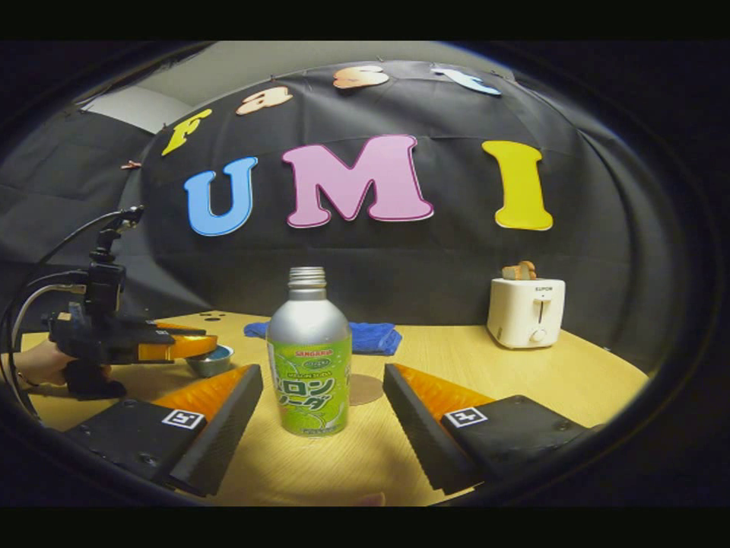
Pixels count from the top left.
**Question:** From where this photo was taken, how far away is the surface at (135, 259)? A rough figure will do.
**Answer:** 0.45 m

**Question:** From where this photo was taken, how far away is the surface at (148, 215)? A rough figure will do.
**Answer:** 0.47 m

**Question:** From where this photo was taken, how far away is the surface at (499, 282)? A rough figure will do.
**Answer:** 0.41 m

